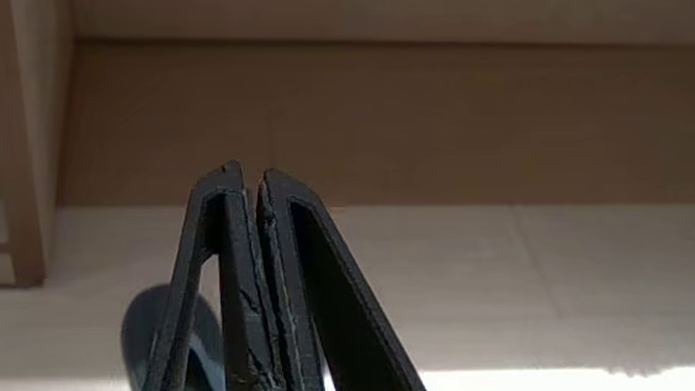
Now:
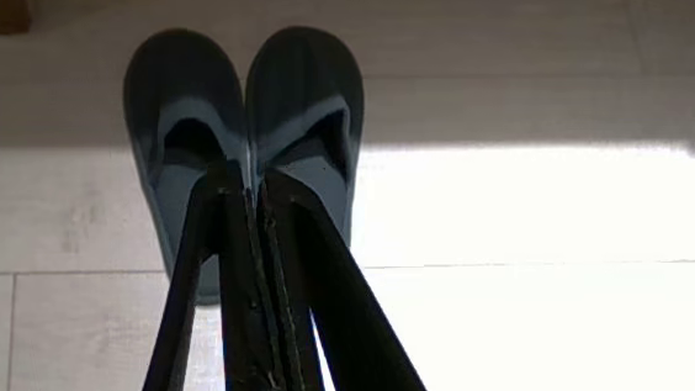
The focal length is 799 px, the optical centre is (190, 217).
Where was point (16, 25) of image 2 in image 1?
[34, 279]
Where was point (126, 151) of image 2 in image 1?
[123, 380]
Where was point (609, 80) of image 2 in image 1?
[530, 321]
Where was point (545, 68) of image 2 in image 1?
[475, 312]
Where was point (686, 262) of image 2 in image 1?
out of view
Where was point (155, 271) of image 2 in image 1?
out of view
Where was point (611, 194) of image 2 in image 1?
out of view
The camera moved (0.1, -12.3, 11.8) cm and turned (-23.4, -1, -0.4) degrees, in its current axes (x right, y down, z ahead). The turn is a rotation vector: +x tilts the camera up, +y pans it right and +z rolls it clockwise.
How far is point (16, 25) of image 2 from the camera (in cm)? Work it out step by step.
In image 1: (34, 279)
Lens distortion: small
With the camera's turn undone = (34, 279) rotated by (23.4, 1, 0.4) degrees = (41, -58)
Parallax in y = -58 - 25 = -83 px
Pixels from centre = -58 - 217 = -275 px
Depth = (focal length * move down - pixels from centre * move ahead) / parallax = (799 * (-12.3) - (-275) * 11.8) / (-83) = (-9827.7 - (-3245)) / (-83) = -6582.7 / (-83) = 79.3 cm
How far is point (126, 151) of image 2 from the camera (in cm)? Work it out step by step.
In image 1: (123, 380)
Lens distortion: small
With the camera's turn undone = (123, 380) rotated by (23.4, 1, 0.4) degrees = (137, 49)
Parallax in y = 49 - 151 = -102 px
Pixels from centre = 49 - 217 = -168 px
Depth = (focal length * move down - pixels from centre * move ahead) / parallax = (799 * (-12.3) - (-168) * 11.8) / (-102) = (-9827.7 - (-1982.4)) / (-102) = -7845.3 / (-102) = 76.9 cm
